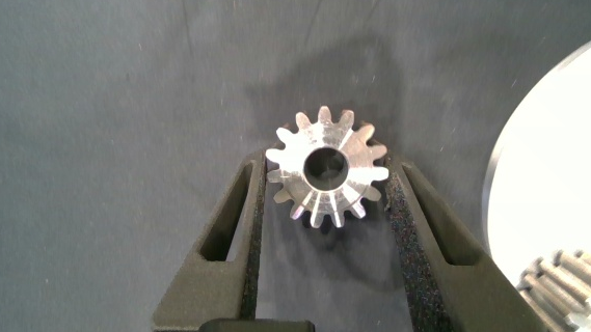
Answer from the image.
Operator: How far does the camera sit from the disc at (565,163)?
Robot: Roughly 12.9 cm.
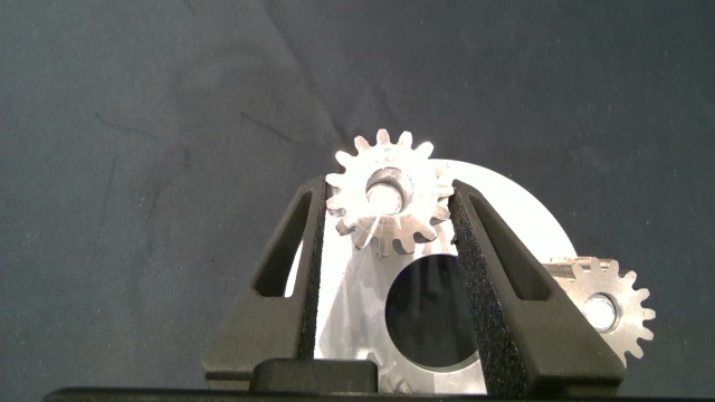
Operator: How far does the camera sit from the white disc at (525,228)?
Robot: Roughly 17.3 cm.
